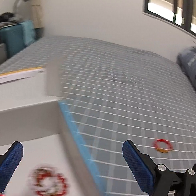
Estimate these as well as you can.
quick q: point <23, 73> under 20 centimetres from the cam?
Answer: no
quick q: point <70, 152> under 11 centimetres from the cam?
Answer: no
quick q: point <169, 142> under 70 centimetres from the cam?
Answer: yes
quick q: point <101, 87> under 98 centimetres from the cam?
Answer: yes
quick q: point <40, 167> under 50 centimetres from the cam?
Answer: yes
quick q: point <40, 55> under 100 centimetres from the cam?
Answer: yes
